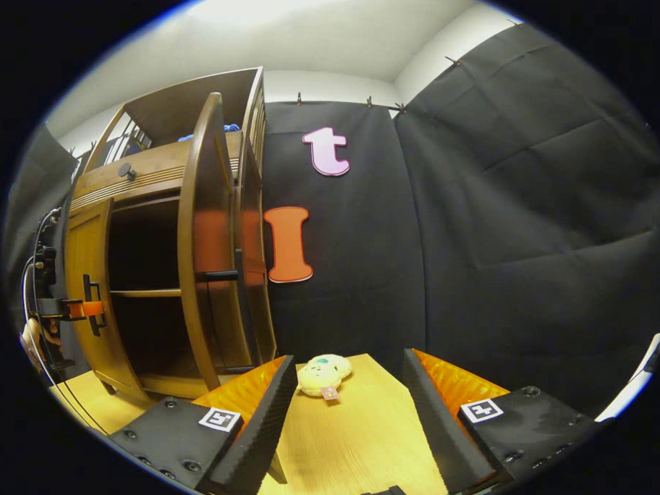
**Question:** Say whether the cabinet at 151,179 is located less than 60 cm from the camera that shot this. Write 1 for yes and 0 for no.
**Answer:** 1

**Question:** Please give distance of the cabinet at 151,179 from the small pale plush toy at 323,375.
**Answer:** That's roughly 73.0 cm.

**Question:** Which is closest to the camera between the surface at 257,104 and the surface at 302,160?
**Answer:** It looks like the surface at 257,104 is nearer.

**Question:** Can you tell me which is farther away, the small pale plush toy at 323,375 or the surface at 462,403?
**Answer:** That's the small pale plush toy at 323,375.

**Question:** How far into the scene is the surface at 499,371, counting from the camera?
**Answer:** Depth: 52.8 cm.

